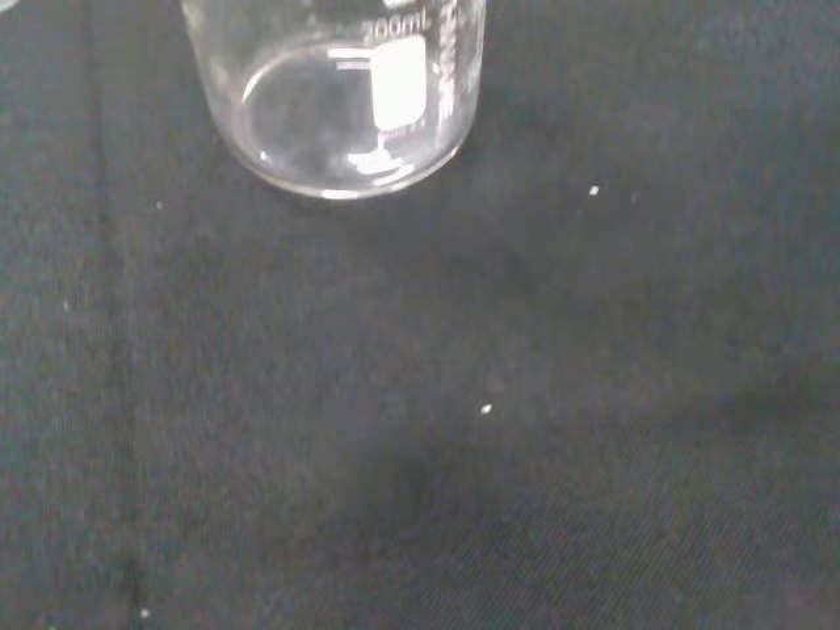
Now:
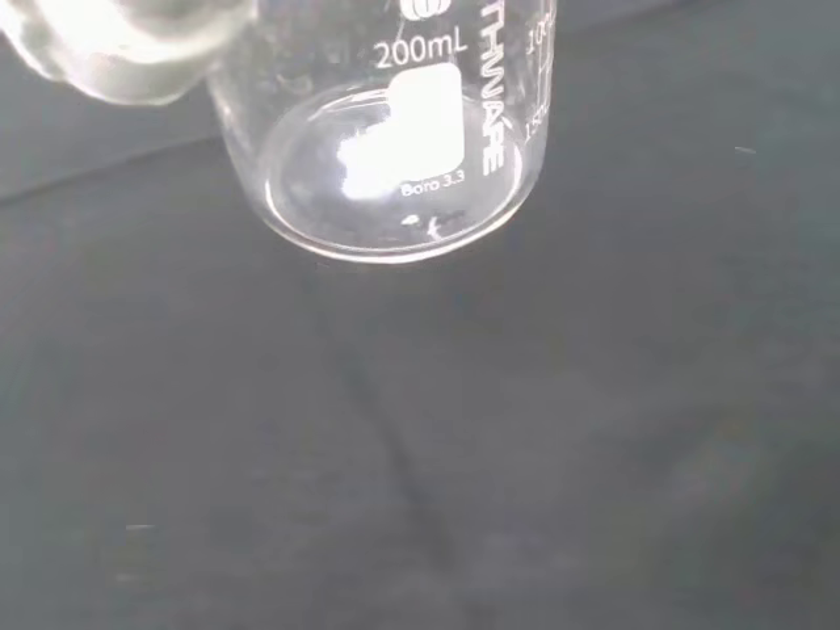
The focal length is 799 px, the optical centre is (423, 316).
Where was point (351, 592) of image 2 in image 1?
[22, 228]
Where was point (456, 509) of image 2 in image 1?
[146, 173]
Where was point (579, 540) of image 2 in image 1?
[248, 217]
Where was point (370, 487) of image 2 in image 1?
[72, 139]
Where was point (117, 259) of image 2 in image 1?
out of view
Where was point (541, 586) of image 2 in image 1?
[198, 249]
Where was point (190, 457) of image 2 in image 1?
out of view
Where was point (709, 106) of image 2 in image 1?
out of view
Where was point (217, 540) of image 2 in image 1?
out of view
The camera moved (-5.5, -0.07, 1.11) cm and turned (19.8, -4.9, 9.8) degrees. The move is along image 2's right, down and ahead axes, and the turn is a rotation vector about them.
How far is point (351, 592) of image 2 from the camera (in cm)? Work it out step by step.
In image 1: (22, 228)
Lens distortion: small
Corrected for the turn = (22, 228) rotated by (-19.8, 4.9, -9.8) degrees = (107, 570)
Shift in x = 107 - 351 = -244 px
Pixels from centre = 107 - 423 = -316 px
Depth = (focal length * move right - pixels from centre * move ahead) / shift = (799 * (-5.5) - (-316) * 1.11) / (-244) = (-4394.5 - (-350.76)) / (-244) = -4043.74 / (-244) = 16.6 cm
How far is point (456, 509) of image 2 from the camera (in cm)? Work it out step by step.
In image 1: (146, 173)
Lens distortion: small
Corrected for the turn = (146, 173) rotated by (-19.8, 4.9, -9.8) degrees = (223, 494)
Shift in x = 223 - 456 = -233 px
Pixels from centre = 223 - 423 = -200 px
Depth = (focal length * move right - pixels from centre * move ahead) / shift = (799 * (-5.5) - (-200) * 1.11) / (-233) = (-4394.5 - (-222)) / (-233) = -4172.5 / (-233) = 17.9 cm
